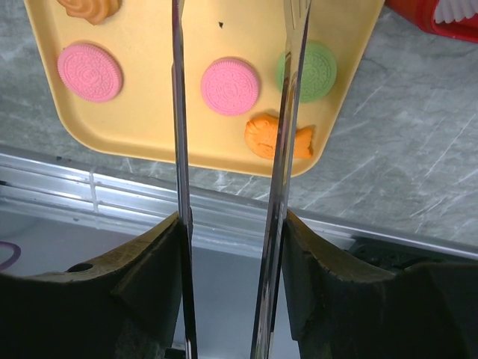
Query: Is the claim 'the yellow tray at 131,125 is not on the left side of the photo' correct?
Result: no
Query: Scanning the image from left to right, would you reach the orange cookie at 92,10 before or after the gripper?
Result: before
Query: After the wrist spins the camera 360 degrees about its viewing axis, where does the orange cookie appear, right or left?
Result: left
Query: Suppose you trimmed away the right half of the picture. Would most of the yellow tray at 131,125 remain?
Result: yes
